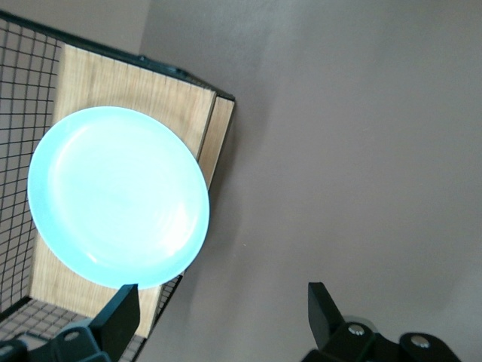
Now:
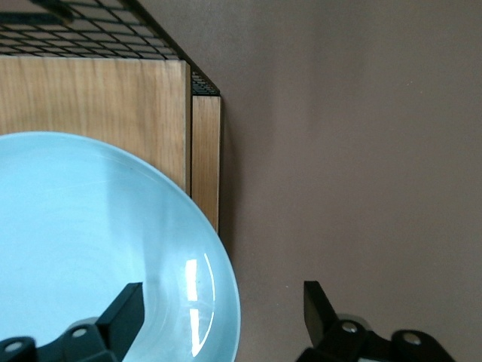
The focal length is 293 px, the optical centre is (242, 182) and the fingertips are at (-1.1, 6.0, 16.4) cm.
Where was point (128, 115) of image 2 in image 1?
[176, 111]
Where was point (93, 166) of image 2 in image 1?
[150, 132]
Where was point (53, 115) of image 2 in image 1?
[136, 99]
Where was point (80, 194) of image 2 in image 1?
[139, 145]
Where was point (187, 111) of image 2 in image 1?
[208, 118]
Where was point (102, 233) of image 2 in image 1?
[144, 169]
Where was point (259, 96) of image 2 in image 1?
[261, 108]
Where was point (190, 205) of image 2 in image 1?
[198, 173]
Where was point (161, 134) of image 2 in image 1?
[191, 126]
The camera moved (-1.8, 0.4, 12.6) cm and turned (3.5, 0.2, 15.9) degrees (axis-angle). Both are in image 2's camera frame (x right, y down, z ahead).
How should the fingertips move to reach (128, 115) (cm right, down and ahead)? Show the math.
Same point in image 1: (176, 111)
Lens distortion: small
Without the rotation = (176, 111) rotated by (-3.5, -0.2, -15.9) degrees = (161, 150)
Parallax in y = 150 - 115 = 35 px
Pixels from centre = 150 - 182 = -32 px
Depth = (focal length * move down - pixels from centre * move ahead) / parallax = (293 * 0.4 - (-32) * 12.6) / 35 = (117.2 - (-403.2)) / 35 = 520.4 / 35 = 14.9 cm
Right of the camera = (x - centre x) * depth / focal length = (128 - 242) * 14.9 / 293 = -5.8 cm
Down from the camera = (y - centre y) * depth / focal length = (115 - 182) * 14.9 / 293 = -3.4 cm
Offset = (right, down, depth) - fingertips = (-5.8, -3.4, 14.9) - (-1.1, 6.0, 16.4) = (-4.7, -9.4, -1.5) cm
Would the fingertips close on that exact spot? no
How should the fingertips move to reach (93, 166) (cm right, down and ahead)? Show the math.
Same point in image 1: (150, 132)
Lens distortion: small
Without the rotation = (150, 132) rotated by (-3.5, -0.2, -15.9) degrees = (142, 177)
Parallax in x = 142 - 93 = 49 px
Pixels from centre = 142 - 242 = -100 px
Depth = (focal length * move right - pixels from centre * move ahead) / parallax = (293 * (-1.8) - (-100) * 12.6) / 49 = (-527.4 - (-1260)) / 49 = 732.6 / 49 = 15.0 cm
Right of the camera ~ -7.8 cm
Down from the camera ~ -0.8 cm
Offset = (right, down, depth) - fingertips = (-7.8, -0.8, 15.0) - (-1.1, 6.0, 16.4) = (-6.7, -6.8, -1.4) cm
Would the fingertips close on that exact spot? no
